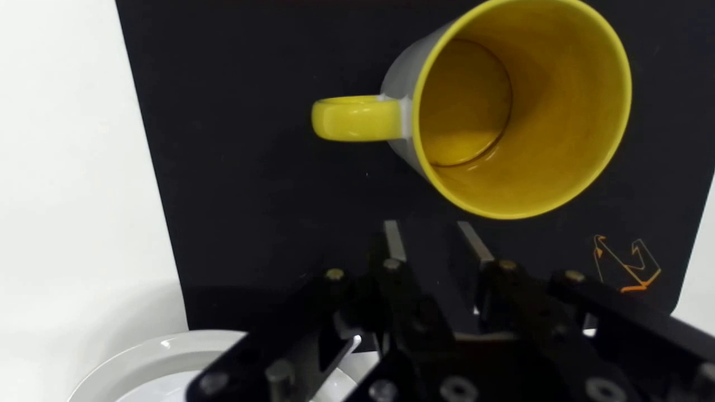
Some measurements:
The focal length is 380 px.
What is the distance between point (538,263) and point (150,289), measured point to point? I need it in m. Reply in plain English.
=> Measured in 3D, the distance from point (538,263) to point (150,289) is 0.273 m.
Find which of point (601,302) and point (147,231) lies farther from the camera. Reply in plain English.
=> Comparing point (147,231) and point (601,302), the more distant object is point (147,231).
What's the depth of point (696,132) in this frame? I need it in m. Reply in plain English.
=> The z-distance from the camera to point (696,132) is 0.251 m.
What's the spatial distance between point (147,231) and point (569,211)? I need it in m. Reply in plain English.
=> The actual distance between point (147,231) and point (569,211) is close to 0.283 m.
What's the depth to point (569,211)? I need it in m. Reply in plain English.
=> The camera sees point (569,211) at a depth of 0.264 m.
